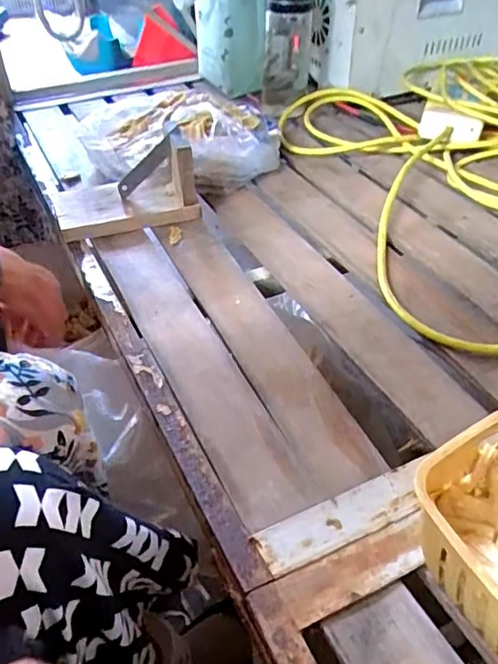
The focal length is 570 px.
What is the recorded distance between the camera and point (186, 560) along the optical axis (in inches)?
17.40

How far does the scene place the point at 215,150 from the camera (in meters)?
0.70

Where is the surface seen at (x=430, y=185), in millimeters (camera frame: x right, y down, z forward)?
(226, -182, 721)

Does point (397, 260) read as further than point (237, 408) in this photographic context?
Yes

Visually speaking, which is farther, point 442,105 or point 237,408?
point 442,105

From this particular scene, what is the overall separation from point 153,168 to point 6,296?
0.861 feet

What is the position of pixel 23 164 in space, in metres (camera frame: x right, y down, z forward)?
(-0.326, -0.242, 0.826)

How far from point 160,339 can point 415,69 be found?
26.14 inches

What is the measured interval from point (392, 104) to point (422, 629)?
0.82 m

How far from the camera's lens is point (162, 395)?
0.46 meters

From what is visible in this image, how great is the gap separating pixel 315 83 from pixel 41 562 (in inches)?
33.70

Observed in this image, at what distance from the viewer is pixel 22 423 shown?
37.0 cm

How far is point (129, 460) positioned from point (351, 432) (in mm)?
205

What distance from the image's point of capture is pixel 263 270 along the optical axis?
60.6cm

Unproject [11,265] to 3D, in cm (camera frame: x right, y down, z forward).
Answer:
(-18.9, -5.3, 45.3)

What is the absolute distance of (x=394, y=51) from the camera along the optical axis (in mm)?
881

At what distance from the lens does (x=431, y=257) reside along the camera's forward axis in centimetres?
61.0

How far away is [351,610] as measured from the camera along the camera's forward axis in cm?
33.6

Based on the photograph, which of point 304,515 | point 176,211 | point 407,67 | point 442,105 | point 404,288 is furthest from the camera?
point 407,67

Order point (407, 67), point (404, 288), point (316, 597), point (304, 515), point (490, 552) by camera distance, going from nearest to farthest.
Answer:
point (490, 552), point (316, 597), point (304, 515), point (404, 288), point (407, 67)

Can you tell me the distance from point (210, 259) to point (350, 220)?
166mm

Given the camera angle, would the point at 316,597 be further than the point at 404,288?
No

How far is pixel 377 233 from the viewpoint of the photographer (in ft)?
2.06
